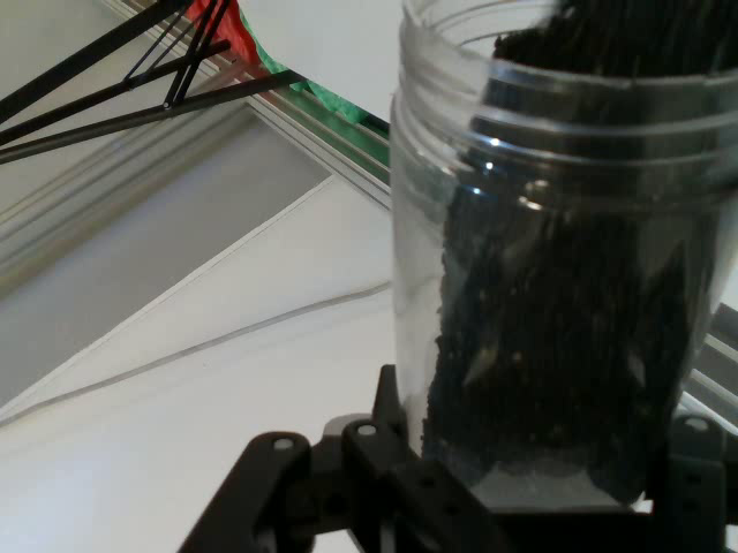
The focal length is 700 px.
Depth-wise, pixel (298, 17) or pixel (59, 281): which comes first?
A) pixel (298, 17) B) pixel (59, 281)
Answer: A
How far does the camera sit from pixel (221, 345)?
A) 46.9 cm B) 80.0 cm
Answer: B
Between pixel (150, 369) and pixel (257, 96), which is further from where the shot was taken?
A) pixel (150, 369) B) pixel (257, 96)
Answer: B
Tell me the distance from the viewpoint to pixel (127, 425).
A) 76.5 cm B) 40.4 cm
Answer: A
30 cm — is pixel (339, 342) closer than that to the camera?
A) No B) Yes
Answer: A
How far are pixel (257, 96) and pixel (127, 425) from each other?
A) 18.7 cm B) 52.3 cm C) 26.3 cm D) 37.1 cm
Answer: B
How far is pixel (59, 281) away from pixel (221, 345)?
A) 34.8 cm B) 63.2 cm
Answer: A
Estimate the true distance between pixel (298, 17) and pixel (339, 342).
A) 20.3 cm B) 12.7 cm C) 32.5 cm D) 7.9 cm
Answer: C
